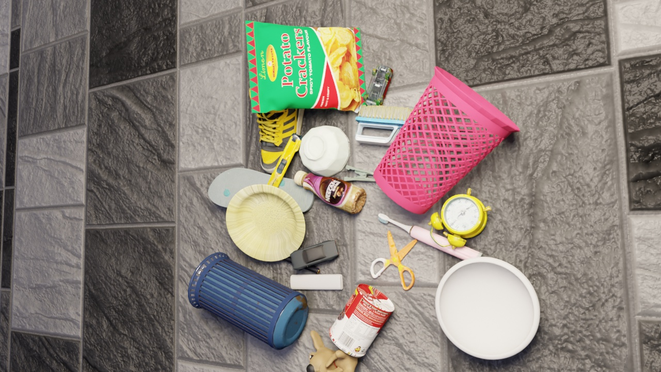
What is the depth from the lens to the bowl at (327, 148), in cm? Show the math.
Edges: (298, 150), (350, 150)
Physical size across the line of sight ≈ 11.3 cm
Apparent size = 350 − 298 = 52 px
Focal length ≈ 470 px
Distance from the camera = focal length × physical size / apparent size = 470 × 11.3 / 52 = 102.1 cm
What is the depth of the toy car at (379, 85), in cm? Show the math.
Edges: (384, 65), (374, 105)
Physical size across the line of sight ≈ 8.7 cm
Apparent size = √((384 − 374)² + (105 − 65)²) = 41 px
Distance from the camera = focal length × physical size / apparent size = 470 × 8.7 / 41 = 99.7 cm
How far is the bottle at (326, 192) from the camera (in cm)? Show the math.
Edges: (294, 175), (364, 204)
Physical size across the line of sight ≈ 16.4 cm
Apparent size = √((364 − 294)² + (204 − 175)²) = 76 px
Distance from the camera = focal length × physical size / apparent size = 470 × 16.4 / 76 = 101.4 cm
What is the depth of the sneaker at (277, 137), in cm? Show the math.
Edges: (272, 110), (272, 172)
Physical size across the line of sight ≈ 14.1 cm
Apparent size = 172 − 110 = 62 px
Distance from the camera = focal length × physical size / apparent size = 470 × 14.1 / 62 = 106.9 cm
